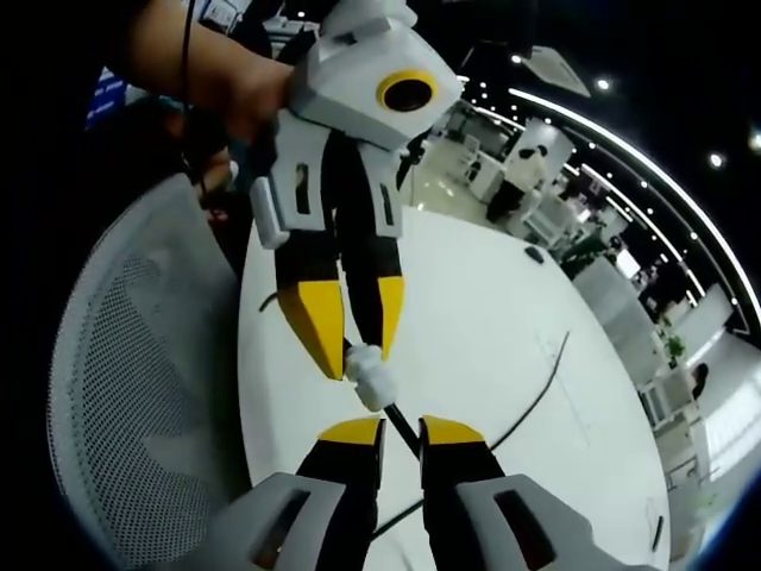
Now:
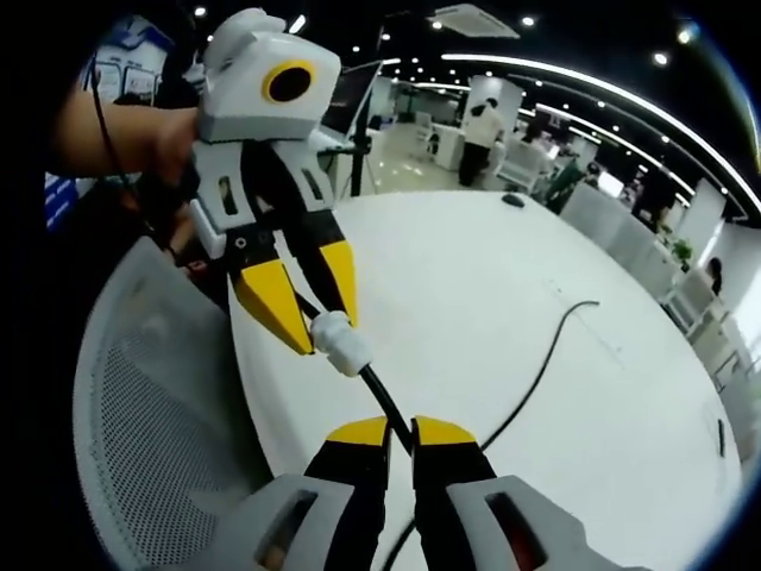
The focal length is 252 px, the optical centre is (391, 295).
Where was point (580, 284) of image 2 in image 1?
[572, 353]
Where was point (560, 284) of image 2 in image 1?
[554, 348]
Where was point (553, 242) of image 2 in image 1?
[559, 305]
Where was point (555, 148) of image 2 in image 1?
[587, 212]
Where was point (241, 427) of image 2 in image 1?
[223, 397]
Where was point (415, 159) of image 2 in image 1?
[451, 180]
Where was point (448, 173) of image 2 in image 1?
[478, 203]
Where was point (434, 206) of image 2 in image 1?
[461, 236]
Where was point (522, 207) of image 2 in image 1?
[541, 263]
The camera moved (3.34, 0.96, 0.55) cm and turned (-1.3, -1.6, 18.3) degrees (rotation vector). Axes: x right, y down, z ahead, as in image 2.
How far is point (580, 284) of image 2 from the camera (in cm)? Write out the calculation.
Match in image 1: (572, 353)
Lens distortion: too large to triangulate
Depth ≈ 52.1 cm
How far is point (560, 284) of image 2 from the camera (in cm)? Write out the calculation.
Match in image 1: (554, 348)
Lens distortion: too large to triangulate
Depth ≈ 50.1 cm
